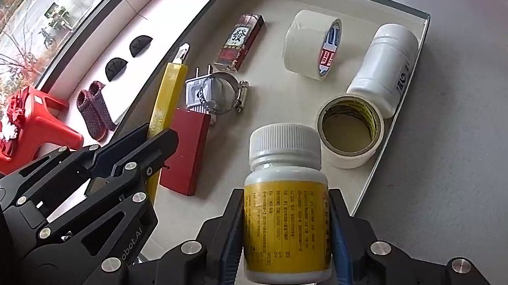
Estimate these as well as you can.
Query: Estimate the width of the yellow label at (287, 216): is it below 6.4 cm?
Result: Yes.
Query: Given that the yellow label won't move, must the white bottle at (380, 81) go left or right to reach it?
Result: left
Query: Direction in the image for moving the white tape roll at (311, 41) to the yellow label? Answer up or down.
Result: down
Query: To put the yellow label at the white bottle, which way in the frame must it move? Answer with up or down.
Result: up
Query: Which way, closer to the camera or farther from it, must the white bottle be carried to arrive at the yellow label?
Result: closer
